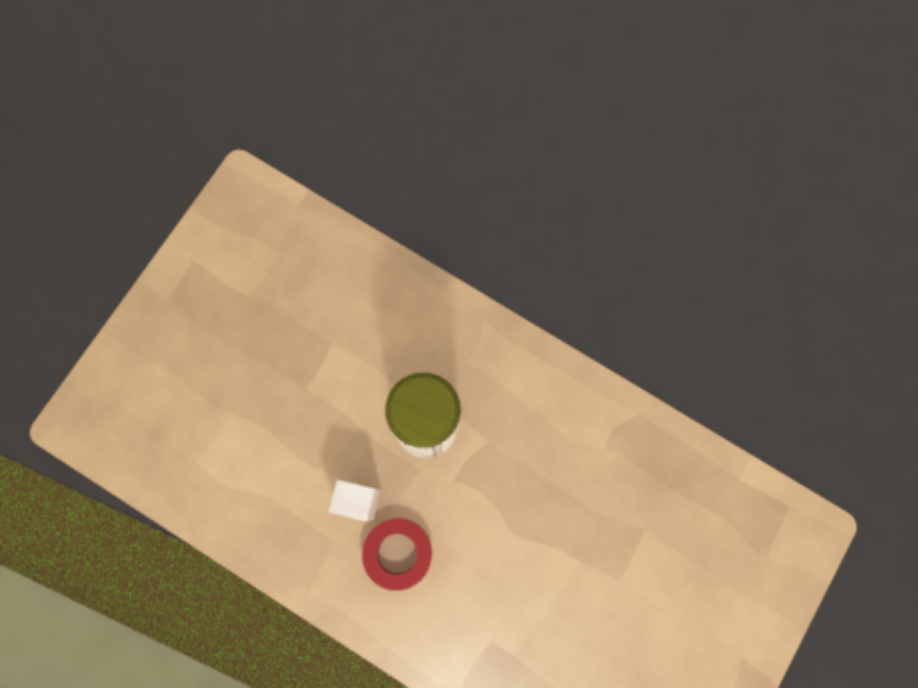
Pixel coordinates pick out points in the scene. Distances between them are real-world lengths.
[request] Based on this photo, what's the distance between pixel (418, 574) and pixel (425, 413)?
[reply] 6.5 inches
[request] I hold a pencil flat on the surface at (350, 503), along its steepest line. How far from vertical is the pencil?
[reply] 90°
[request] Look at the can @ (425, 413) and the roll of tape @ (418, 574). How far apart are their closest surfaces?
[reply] 2.1 inches
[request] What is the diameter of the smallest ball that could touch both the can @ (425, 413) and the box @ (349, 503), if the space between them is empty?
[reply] 1.5 inches
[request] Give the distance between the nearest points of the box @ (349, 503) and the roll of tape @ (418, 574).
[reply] 0.2 inches
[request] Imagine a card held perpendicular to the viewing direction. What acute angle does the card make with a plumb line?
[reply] 79°
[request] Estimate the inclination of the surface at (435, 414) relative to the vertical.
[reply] 90°
